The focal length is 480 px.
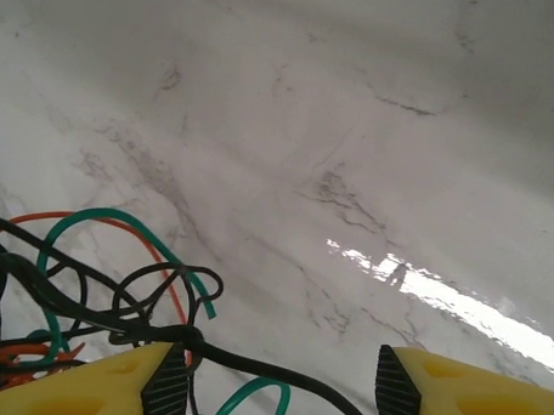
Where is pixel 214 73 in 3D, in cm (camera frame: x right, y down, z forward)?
(-2.4, -5.1, 18.1)

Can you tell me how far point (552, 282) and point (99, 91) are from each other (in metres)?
0.21

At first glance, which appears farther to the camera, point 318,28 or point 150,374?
point 318,28

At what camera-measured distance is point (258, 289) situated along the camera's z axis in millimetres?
194

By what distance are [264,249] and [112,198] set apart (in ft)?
0.33

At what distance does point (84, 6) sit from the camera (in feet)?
0.73

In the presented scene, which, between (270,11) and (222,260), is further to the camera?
(222,260)

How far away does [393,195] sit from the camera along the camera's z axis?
0.15 meters

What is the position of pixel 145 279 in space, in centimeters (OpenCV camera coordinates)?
(-6.6, 3.6, 24.4)

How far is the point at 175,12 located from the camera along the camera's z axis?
18.7 centimetres

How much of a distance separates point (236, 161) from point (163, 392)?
0.375ft

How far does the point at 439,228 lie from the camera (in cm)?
14.0

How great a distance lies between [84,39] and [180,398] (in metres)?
0.20

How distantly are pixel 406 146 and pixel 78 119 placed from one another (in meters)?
0.18

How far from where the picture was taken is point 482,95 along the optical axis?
0.406ft

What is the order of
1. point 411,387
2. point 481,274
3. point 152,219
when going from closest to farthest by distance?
1. point 411,387
2. point 481,274
3. point 152,219

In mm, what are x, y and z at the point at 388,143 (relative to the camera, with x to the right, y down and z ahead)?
(33, -19, 144)

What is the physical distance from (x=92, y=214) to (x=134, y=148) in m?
0.06

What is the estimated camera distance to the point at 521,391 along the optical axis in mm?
72

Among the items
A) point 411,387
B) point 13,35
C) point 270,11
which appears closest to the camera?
point 411,387

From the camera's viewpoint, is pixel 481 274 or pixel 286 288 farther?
pixel 286 288

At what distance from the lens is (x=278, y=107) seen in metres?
0.17

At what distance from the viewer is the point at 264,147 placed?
0.17m
